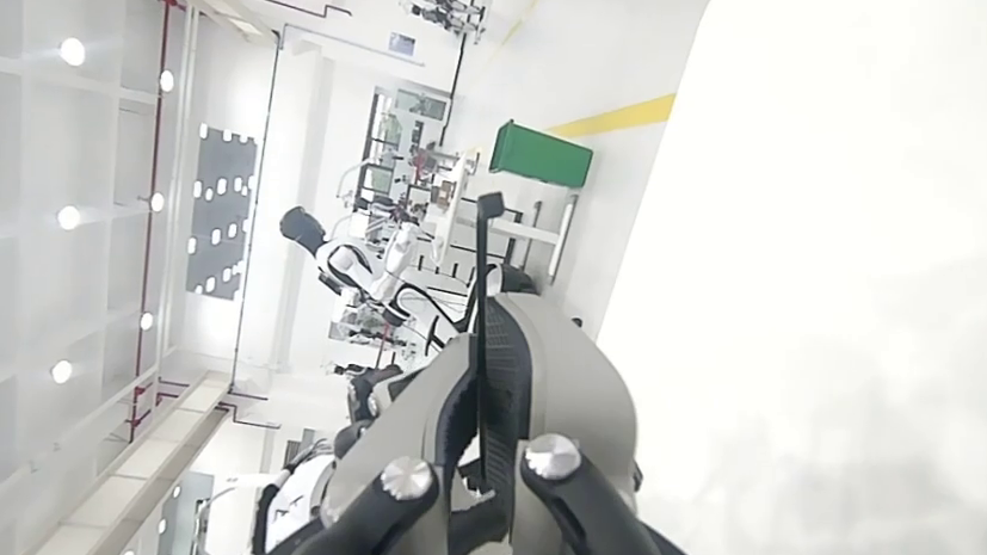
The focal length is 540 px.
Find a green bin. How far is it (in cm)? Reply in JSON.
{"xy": [524, 153], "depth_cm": 256.8}
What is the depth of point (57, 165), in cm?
470.2
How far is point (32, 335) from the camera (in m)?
4.706
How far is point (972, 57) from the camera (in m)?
0.226
